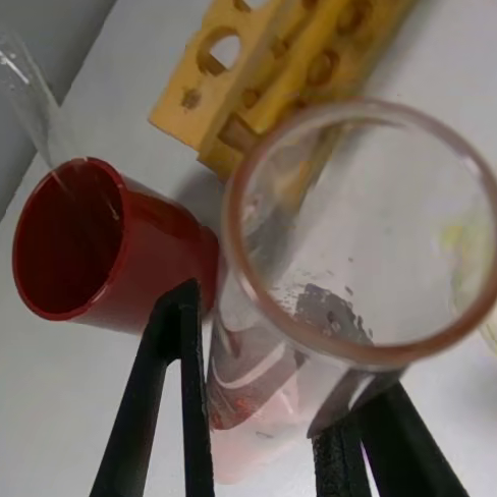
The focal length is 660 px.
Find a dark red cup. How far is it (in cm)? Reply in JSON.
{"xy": [104, 226], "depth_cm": 37.4}
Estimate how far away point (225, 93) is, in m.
0.28
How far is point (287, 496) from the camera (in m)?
0.33
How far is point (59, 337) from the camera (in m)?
0.45
